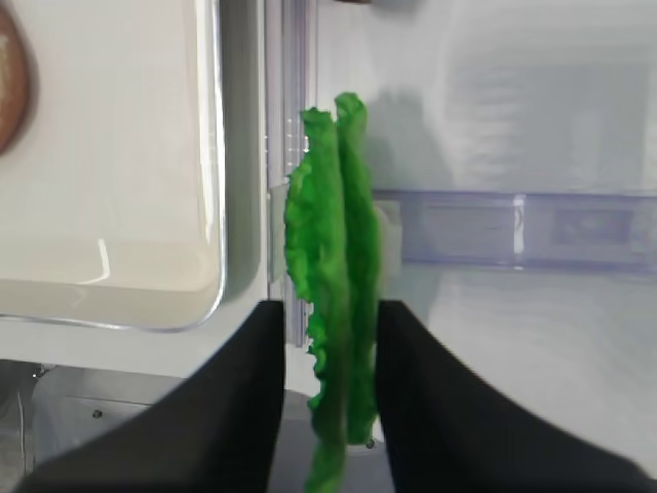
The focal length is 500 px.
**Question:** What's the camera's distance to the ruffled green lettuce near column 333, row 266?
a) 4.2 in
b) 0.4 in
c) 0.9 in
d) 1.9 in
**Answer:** a)

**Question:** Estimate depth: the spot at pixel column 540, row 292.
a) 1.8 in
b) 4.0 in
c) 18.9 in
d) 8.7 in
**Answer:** d)

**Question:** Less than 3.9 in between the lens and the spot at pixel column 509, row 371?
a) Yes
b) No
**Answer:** b)

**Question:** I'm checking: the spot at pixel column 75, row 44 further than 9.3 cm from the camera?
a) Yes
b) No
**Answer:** a)

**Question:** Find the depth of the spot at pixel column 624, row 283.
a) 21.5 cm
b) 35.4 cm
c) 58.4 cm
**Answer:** a)

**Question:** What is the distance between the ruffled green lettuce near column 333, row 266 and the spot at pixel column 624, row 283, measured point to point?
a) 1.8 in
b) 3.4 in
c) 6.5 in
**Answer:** c)

